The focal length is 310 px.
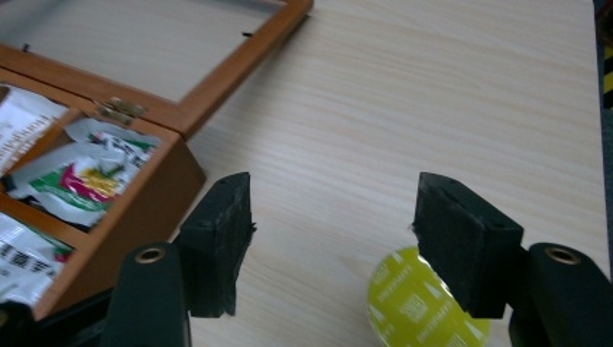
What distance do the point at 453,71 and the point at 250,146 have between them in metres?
0.178

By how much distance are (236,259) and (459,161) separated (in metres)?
0.185

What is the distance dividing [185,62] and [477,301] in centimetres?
27.8

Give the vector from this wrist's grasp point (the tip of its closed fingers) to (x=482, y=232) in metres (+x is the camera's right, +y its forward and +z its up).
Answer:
(0.030, -0.044, -0.004)

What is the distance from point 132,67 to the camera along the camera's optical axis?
0.891 feet

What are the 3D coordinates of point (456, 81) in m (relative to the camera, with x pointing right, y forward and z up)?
(0.123, 0.254, 0.075)

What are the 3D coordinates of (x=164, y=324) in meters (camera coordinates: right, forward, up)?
(-0.022, 0.049, -0.024)

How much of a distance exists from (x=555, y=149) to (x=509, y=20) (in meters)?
0.147

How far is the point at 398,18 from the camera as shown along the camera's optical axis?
0.298 meters

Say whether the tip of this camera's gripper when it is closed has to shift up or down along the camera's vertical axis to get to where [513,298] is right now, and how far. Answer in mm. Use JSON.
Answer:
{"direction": "down", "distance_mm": 19}

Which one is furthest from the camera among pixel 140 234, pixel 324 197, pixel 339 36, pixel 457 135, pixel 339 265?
pixel 339 36

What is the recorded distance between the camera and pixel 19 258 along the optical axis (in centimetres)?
14.3

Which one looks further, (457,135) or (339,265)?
(457,135)

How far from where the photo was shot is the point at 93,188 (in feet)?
0.518

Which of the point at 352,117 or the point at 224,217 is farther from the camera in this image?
the point at 352,117

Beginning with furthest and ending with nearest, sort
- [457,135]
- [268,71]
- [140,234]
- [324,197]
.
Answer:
[268,71] > [457,135] > [324,197] > [140,234]

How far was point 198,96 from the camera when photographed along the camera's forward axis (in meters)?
0.193

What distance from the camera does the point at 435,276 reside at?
0.144m

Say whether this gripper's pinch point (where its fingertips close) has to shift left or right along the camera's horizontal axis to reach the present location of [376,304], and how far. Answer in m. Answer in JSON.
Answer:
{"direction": "right", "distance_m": 0.023}

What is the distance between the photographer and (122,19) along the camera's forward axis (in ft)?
1.006

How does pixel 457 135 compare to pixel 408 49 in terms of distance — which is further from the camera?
pixel 408 49

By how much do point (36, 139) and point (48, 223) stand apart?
5.7 cm

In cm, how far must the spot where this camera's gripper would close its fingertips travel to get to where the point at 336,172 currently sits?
10.5

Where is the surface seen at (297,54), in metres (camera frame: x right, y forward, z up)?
(-0.007, 0.277, 0.106)

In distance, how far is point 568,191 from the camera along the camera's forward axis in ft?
0.663

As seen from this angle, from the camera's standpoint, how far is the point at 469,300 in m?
0.074

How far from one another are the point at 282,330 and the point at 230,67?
0.168m
